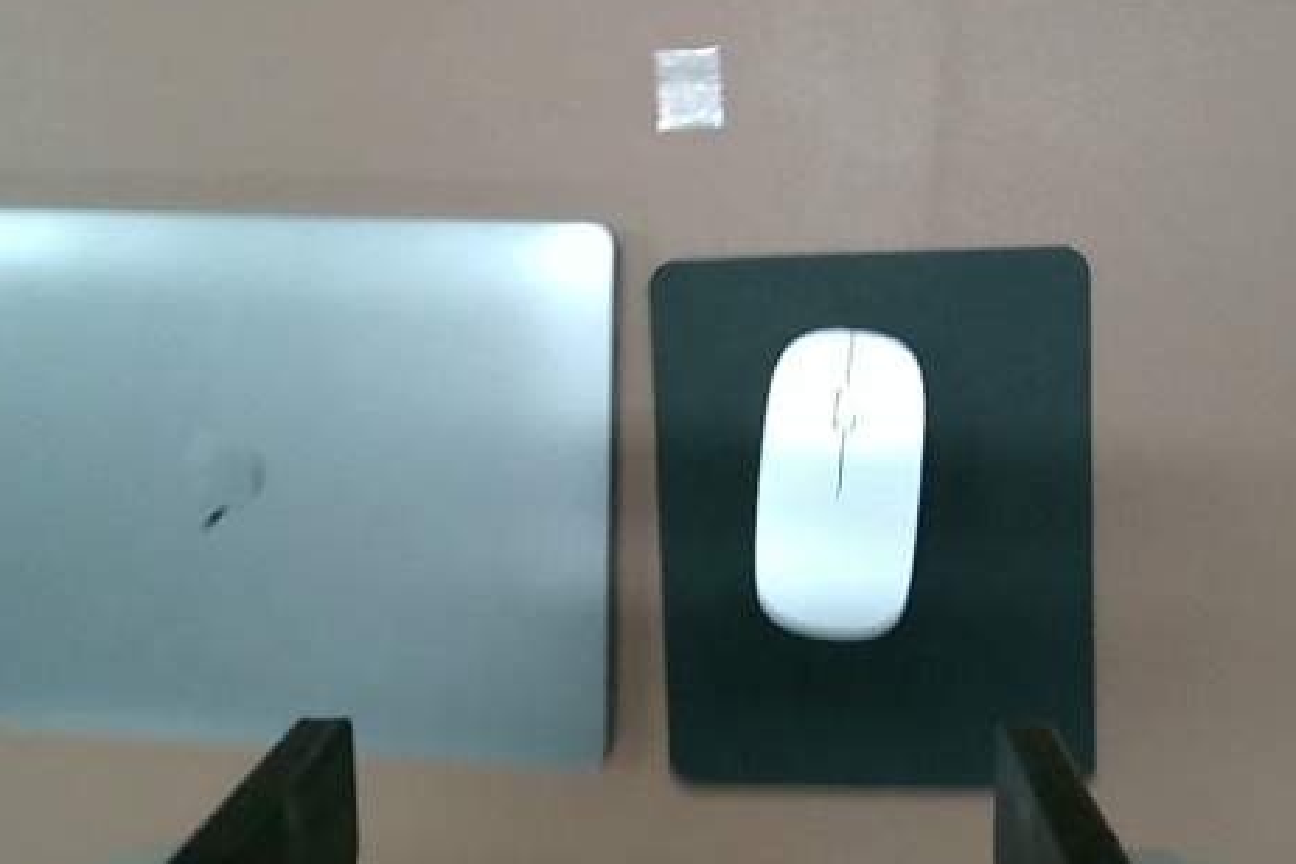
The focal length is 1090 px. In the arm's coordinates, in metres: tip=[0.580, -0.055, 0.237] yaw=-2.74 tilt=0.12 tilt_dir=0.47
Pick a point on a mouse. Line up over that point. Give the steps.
Mouse: at (840, 478)
Going straight down, the gripper lands at: (795, 442)
Error right in the image ≈ 0.016 m
Error up in the image ≈ -0.013 m
Image right, in the arm's axes = (cos(yaw), sin(yaw)) = (cos(-2.74), sin(-2.74)) = (-0.920, -0.391)
Image up, in the arm's axes = (-sin(yaw), cos(yaw)) = (0.391, -0.920)
Move = error right * image right + error up * image up = 0.016 * (-0.920, -0.391) + (-0.013) * (0.391, -0.920) = (-0.020, 0.006) m
Goal = tip + move = (0.580, -0.055) + (-0.020, 0.006) = (0.560, -0.049) m
Length of the move = sqrt((-0.020)^2 + 0.006^2) = 0.021 m
Lined up to begin with (within 0.02 m)? 0.021 >= 0.02, so no
